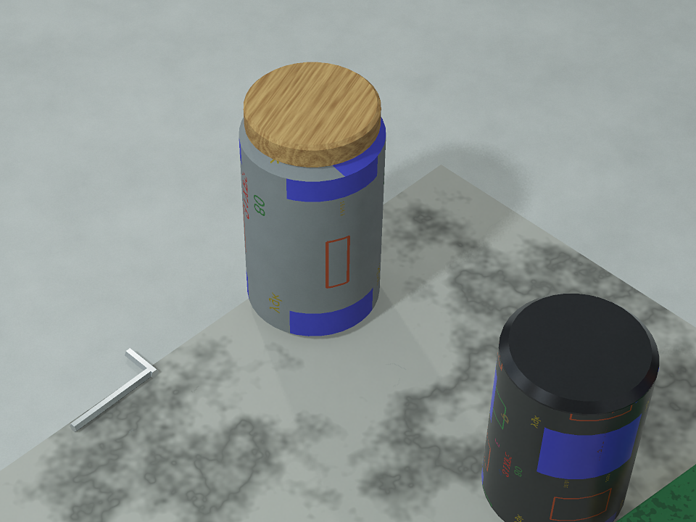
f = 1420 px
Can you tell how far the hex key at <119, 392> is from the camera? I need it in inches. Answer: 30.2
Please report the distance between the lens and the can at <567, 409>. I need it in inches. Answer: 25.0
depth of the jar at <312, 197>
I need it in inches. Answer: 28.4
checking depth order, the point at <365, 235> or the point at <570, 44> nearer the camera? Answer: point at <365, 235>
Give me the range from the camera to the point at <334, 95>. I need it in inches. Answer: 28.8
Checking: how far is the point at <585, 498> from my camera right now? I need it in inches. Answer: 26.8
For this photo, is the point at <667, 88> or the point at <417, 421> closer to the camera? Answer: point at <417, 421>
